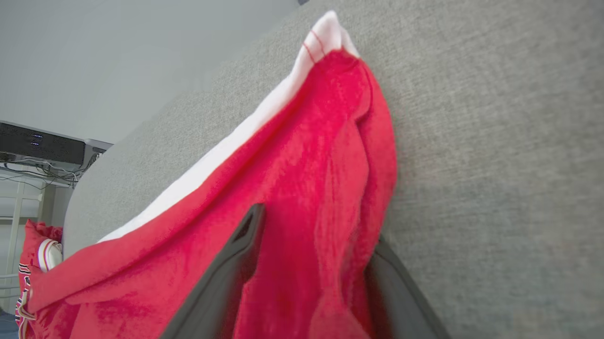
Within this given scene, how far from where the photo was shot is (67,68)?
0.546 m

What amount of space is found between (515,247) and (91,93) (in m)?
0.903

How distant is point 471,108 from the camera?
100mm

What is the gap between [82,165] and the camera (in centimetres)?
136.5

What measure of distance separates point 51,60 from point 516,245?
839 mm

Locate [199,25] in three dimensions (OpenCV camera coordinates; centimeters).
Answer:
(-20.4, -29.0, 46.5)

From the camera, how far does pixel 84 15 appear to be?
1.386ft

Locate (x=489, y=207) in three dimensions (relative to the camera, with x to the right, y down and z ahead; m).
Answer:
(0.071, 0.015, 0.086)

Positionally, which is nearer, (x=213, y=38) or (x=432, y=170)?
(x=432, y=170)

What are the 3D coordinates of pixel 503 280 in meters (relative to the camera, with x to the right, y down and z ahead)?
(0.070, 0.039, 0.077)

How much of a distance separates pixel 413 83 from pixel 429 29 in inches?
1.35

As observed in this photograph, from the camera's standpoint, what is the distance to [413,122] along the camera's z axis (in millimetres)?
111

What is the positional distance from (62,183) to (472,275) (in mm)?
1991

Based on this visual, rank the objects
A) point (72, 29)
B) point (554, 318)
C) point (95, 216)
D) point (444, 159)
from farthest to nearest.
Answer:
1. point (72, 29)
2. point (95, 216)
3. point (444, 159)
4. point (554, 318)

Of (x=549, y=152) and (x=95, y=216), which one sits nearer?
(x=549, y=152)

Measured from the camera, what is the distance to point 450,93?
0.106 m

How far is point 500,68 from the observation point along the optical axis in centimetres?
9.8

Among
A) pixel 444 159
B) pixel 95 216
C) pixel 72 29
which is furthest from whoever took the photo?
pixel 72 29

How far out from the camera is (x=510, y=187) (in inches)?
3.31

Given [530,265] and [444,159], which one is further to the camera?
[444,159]

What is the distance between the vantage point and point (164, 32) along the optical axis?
474 millimetres

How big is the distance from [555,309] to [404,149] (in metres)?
0.075

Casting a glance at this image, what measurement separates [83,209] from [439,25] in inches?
19.23
